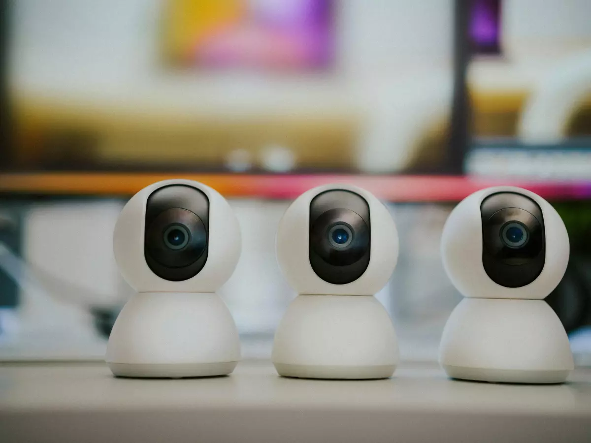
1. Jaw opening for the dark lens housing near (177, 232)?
1.4 inches
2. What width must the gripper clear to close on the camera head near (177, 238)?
2.9 inches
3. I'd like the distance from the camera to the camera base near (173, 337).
21.6 inches
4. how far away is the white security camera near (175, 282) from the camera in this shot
22.0 inches
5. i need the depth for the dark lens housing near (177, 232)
21.6 inches
